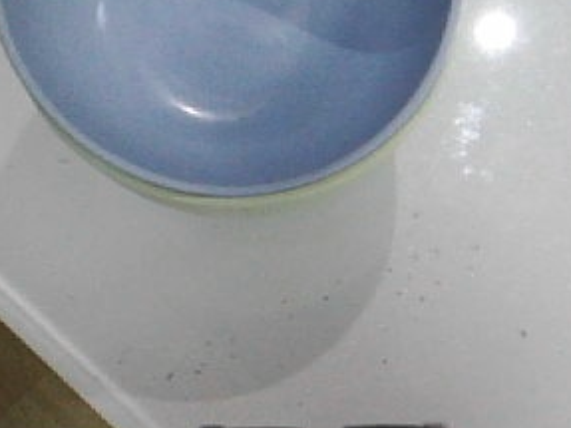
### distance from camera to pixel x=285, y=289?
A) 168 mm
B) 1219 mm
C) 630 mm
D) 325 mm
D) 325 mm

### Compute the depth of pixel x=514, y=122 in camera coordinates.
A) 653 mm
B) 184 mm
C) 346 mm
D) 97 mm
C) 346 mm

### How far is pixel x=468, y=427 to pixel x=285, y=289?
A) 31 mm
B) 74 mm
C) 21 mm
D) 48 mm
B) 74 mm

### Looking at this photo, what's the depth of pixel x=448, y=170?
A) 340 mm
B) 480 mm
A) 340 mm

